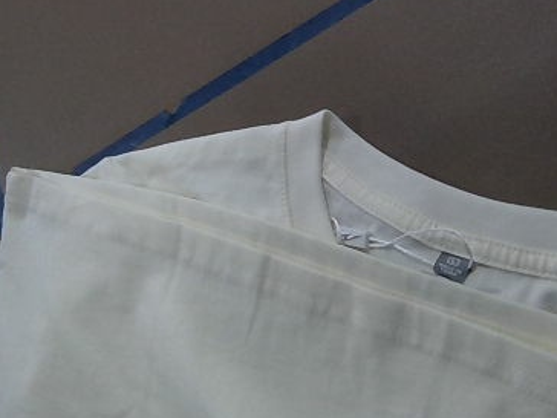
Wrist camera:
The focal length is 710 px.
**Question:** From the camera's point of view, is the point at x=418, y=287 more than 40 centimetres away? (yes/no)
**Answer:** No.

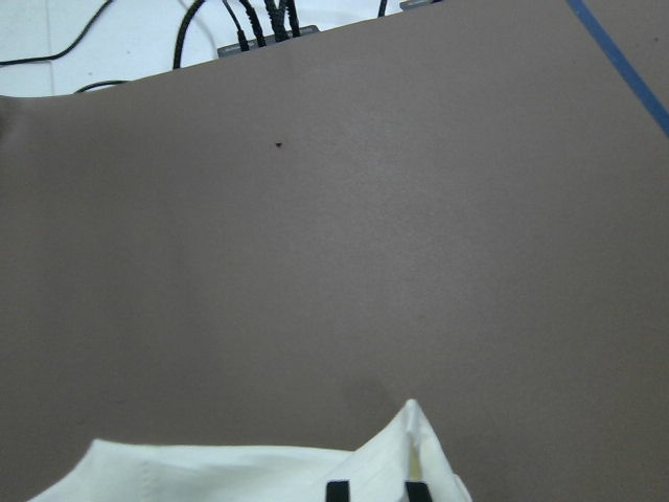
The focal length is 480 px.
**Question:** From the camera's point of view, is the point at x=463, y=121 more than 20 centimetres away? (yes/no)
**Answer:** Yes.

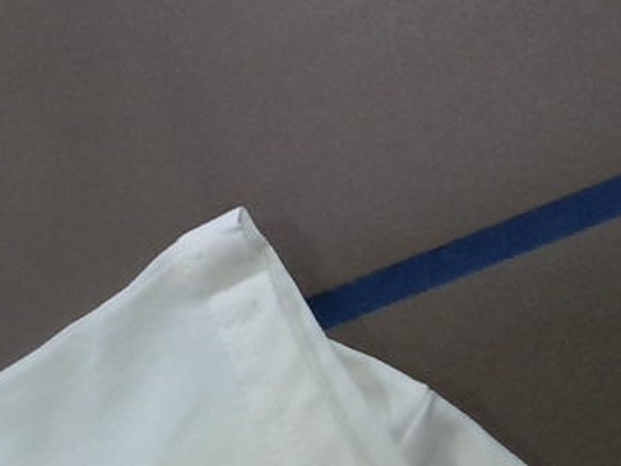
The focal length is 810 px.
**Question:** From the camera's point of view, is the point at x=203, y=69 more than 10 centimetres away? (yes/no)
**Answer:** Yes.

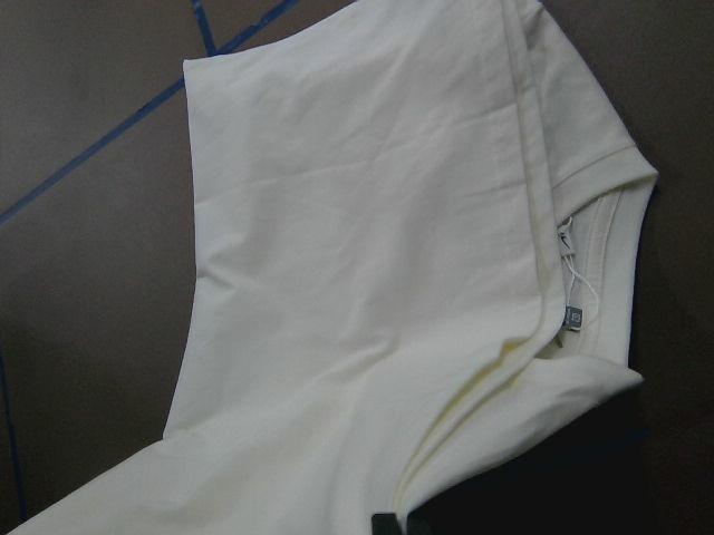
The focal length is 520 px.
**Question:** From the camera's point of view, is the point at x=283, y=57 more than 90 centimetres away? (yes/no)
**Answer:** No.

